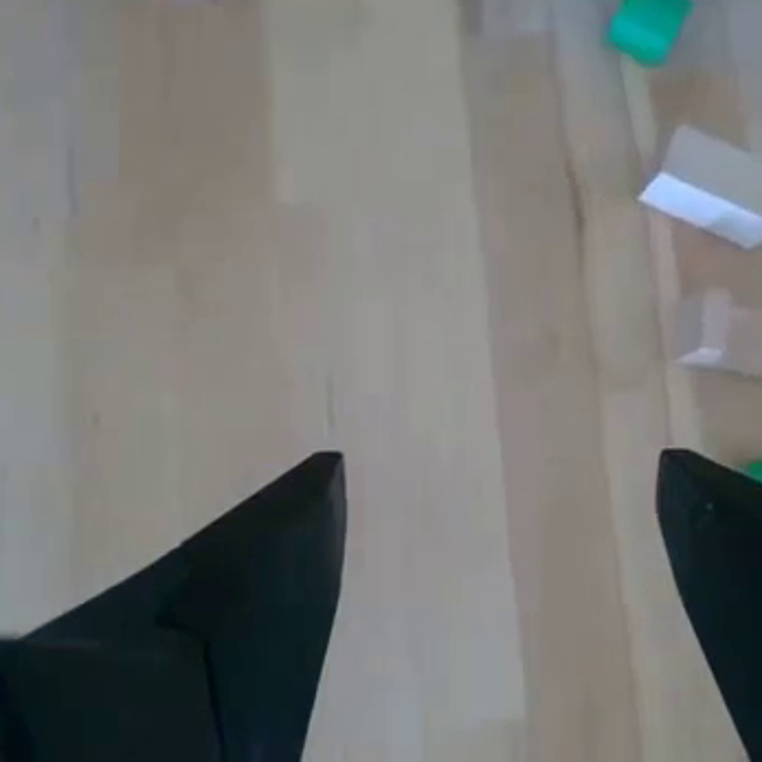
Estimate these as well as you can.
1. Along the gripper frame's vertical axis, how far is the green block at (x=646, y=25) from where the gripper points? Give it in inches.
Up: 3.5 in.
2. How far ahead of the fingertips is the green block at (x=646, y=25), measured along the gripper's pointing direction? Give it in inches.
11.4 in.
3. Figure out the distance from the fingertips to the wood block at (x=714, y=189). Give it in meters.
0.260 m.
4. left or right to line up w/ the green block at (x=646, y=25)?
Right.
